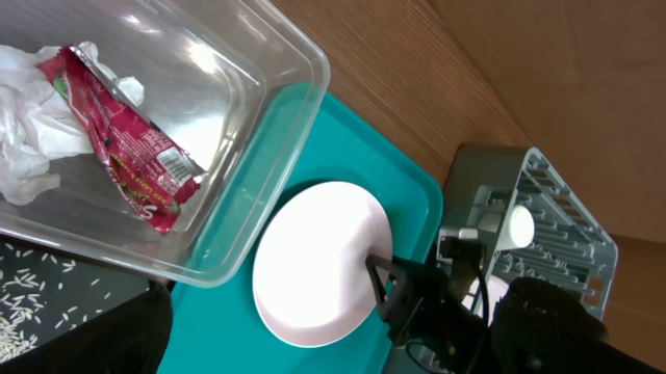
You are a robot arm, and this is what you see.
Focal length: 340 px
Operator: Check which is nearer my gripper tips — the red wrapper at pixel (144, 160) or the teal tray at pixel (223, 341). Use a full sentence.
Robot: Of the red wrapper and the teal tray, the one the claw is nearest to is the red wrapper.
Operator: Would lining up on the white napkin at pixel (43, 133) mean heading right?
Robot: no
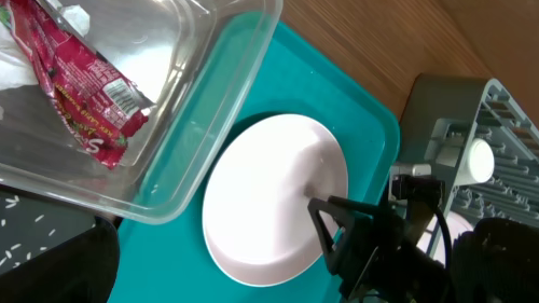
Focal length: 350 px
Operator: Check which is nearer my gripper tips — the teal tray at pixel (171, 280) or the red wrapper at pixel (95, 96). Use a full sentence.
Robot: Of the teal tray and the red wrapper, the one the claw is nearest to is the red wrapper.
